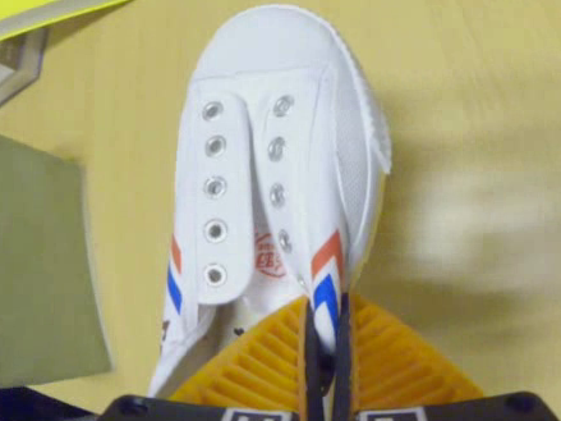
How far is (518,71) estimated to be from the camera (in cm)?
24.0

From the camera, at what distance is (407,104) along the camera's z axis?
0.905ft

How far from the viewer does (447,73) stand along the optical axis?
0.866 feet

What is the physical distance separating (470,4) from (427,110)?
11.2 cm

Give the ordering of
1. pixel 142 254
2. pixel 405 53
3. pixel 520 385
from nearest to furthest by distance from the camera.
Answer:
pixel 520 385
pixel 405 53
pixel 142 254

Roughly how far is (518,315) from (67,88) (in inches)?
21.97

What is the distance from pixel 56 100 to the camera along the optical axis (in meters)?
0.475

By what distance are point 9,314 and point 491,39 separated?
47.1 cm

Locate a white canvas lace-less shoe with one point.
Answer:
(276, 160)

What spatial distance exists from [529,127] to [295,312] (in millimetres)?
215

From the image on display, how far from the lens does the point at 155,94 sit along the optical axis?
0.392 m

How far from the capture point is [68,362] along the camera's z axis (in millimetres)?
328

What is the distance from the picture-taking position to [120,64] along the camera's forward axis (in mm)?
426

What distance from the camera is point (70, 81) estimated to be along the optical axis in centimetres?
46.9

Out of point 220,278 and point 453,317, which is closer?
point 220,278

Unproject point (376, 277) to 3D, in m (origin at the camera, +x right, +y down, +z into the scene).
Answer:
(0.063, 0.054, 0.274)

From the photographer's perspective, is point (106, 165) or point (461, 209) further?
point (106, 165)

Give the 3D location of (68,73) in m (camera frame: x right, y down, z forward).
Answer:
(-0.294, -0.192, 0.475)
